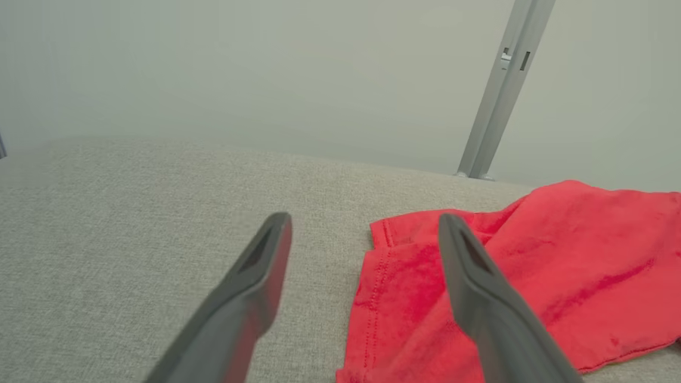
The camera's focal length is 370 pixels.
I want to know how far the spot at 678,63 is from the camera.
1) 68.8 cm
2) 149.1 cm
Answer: 1
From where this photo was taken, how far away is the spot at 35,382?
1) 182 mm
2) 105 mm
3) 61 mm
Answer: 1
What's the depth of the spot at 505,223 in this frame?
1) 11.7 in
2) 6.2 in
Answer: 1
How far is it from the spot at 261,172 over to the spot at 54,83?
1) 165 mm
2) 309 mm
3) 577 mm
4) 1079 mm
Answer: 3
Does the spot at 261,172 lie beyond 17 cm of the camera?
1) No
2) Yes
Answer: 2
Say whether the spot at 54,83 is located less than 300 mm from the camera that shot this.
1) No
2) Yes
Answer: 1
